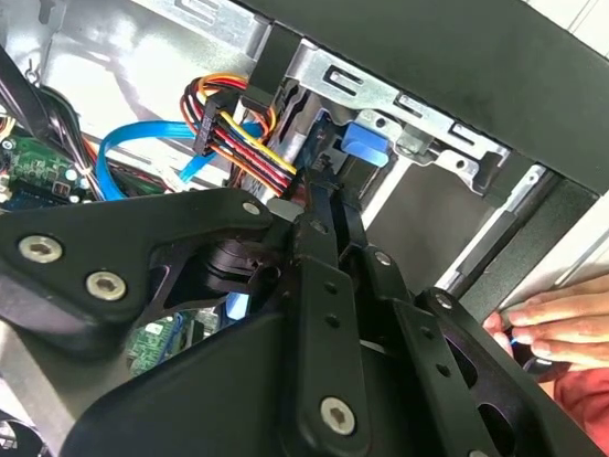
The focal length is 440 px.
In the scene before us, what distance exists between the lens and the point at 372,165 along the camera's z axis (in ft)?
0.551

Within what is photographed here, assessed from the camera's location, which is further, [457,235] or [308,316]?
[457,235]

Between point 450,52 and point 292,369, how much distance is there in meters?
0.104

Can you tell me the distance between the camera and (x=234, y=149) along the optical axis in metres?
0.160

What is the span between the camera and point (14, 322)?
0.065 m

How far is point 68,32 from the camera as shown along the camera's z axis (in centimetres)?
26.8

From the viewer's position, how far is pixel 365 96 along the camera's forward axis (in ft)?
0.451

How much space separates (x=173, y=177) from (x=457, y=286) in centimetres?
16.9

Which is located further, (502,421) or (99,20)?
(99,20)

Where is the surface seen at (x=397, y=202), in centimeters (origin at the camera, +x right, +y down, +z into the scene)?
(6.0, -1.7, 28.3)

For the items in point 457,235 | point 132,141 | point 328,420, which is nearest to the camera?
point 328,420

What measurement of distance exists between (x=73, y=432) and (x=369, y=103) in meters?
0.118

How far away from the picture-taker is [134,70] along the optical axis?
284mm

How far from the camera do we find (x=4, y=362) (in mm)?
68

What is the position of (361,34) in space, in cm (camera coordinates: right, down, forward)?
(1.6, -5.5, 12.4)

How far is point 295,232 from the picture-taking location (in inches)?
4.67

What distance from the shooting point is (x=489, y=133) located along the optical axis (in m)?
0.143

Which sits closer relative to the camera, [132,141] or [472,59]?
[472,59]

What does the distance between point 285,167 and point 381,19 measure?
0.058 m

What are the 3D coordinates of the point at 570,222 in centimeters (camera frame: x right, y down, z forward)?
(9.9, -0.2, 16.4)

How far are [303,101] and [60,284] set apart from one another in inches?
4.99

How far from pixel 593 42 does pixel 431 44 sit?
0.848ft

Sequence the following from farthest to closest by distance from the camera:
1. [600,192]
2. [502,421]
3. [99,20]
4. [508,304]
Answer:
[508,304] > [99,20] > [600,192] > [502,421]
